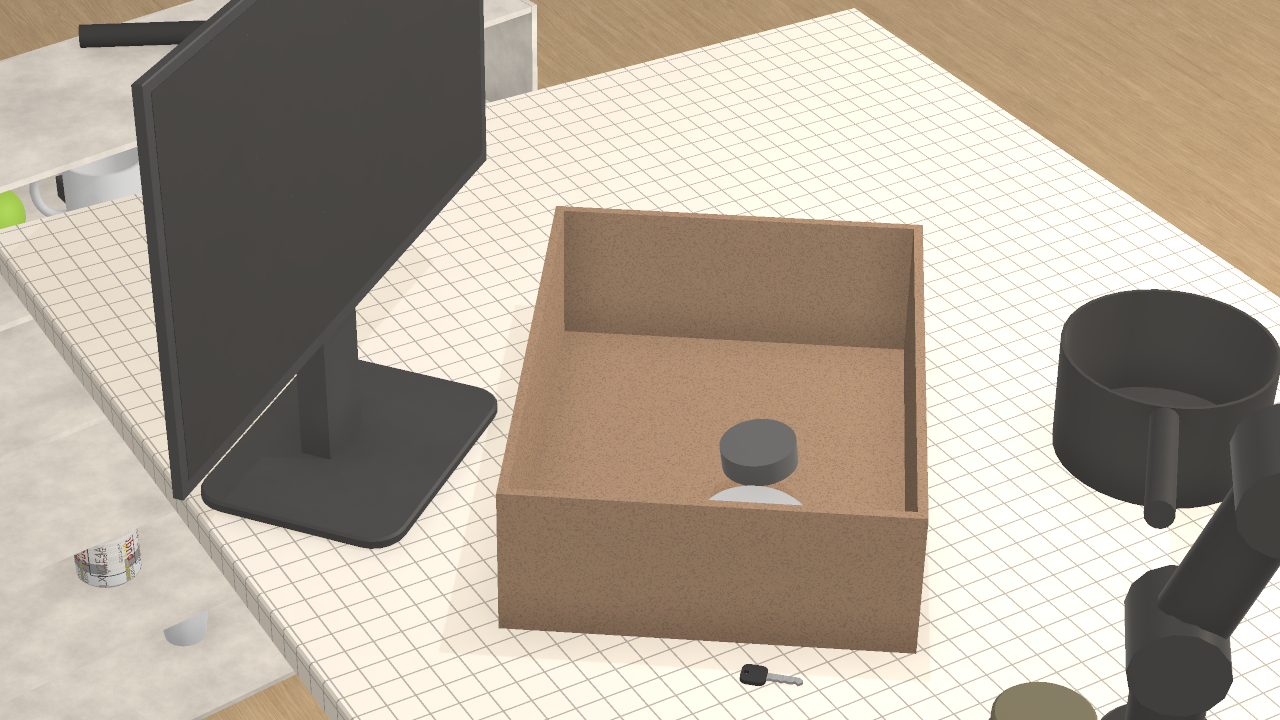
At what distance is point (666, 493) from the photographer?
205.5 centimetres

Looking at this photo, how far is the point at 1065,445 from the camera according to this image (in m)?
2.09

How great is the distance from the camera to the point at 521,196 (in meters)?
2.44

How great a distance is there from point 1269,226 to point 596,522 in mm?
2433

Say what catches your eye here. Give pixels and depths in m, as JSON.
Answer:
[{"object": "key", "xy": [762, 676], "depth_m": 1.875}, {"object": "pot", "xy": [1166, 369], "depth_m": 2.174}]

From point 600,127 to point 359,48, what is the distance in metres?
0.63

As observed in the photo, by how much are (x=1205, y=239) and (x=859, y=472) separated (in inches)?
81.85

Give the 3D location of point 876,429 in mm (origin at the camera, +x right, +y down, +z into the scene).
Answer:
(189, 56, 2131)

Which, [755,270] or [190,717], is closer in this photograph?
[755,270]

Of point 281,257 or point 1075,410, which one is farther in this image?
point 1075,410

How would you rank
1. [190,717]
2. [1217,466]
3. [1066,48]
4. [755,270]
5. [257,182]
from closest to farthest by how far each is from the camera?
[257,182] < [1217,466] < [755,270] < [190,717] < [1066,48]

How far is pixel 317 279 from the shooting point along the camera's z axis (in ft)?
6.41

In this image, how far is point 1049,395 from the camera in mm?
2180

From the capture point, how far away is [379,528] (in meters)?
2.00

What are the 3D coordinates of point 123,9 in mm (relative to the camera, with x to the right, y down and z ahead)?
(-896, -608, 4626)

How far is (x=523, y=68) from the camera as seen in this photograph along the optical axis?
9.783 feet

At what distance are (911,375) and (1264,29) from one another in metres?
2.77

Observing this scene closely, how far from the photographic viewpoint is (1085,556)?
6.565 feet
